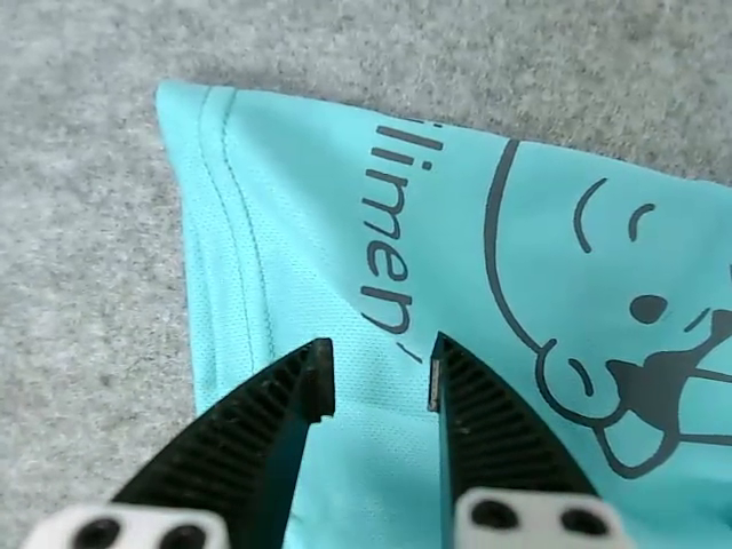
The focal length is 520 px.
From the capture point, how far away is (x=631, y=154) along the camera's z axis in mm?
151

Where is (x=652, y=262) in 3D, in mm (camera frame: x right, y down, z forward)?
(84, -2, 146)

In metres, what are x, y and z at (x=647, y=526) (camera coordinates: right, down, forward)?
(0.080, 0.070, 0.141)

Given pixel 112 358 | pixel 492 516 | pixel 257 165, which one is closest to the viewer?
pixel 492 516

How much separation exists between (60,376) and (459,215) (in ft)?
0.436

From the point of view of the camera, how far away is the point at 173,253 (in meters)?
0.156

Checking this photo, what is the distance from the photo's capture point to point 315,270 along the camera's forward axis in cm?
14.6

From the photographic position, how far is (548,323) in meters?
0.149

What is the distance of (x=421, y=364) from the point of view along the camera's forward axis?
0.149 meters

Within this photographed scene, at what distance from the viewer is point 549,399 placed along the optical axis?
147mm

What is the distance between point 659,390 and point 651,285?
0.095 feet

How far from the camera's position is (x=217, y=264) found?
0.499 feet

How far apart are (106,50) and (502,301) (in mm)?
129

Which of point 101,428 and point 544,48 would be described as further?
point 101,428

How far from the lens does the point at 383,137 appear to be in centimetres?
14.3

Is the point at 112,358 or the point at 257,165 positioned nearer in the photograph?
the point at 257,165

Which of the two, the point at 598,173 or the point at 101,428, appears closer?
the point at 598,173

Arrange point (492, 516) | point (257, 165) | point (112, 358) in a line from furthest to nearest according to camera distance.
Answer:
point (112, 358), point (257, 165), point (492, 516)

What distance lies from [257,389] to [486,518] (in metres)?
0.052

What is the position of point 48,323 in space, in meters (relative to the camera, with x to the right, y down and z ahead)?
(-0.093, 0.016, 0.160)

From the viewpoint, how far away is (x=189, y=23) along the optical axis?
0.140 metres

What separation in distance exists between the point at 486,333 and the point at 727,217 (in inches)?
2.82
